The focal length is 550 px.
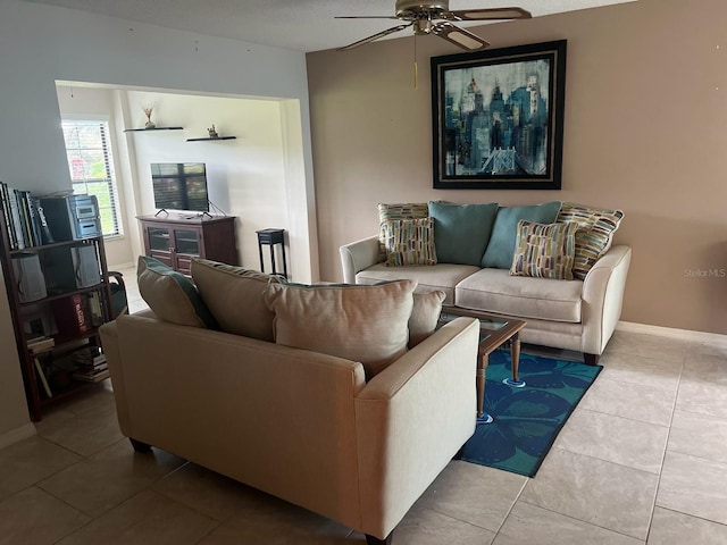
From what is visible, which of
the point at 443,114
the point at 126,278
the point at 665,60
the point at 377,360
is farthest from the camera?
the point at 126,278

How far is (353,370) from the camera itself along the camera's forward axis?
1.82 meters

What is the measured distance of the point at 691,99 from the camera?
3.64m

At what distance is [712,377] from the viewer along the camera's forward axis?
3311mm

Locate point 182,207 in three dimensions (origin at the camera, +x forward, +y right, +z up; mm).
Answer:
(6230, -2048, 738)

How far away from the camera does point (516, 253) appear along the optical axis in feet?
12.9

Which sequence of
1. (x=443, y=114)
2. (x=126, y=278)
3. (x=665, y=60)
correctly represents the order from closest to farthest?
(x=665, y=60), (x=443, y=114), (x=126, y=278)

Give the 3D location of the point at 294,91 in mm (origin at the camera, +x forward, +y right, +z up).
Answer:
(5105, -637, 1678)

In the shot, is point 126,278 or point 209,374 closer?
point 209,374

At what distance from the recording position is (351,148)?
5.18m

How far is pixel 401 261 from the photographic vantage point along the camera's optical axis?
4.42 m

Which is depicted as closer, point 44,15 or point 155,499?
point 155,499

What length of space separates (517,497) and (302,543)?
0.89 m

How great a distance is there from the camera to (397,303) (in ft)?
6.49

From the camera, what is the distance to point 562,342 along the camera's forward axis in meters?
3.57

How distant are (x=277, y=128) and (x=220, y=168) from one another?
3.15 ft

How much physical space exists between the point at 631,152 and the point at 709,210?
0.64 meters

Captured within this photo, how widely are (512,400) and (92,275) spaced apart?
2.59 m

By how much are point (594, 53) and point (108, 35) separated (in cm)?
329

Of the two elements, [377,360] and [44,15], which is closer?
[377,360]

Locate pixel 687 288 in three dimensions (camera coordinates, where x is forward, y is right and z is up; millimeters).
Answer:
(3887, 2287, -116)

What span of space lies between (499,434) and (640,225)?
2.12m

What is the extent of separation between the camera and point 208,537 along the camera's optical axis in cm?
210
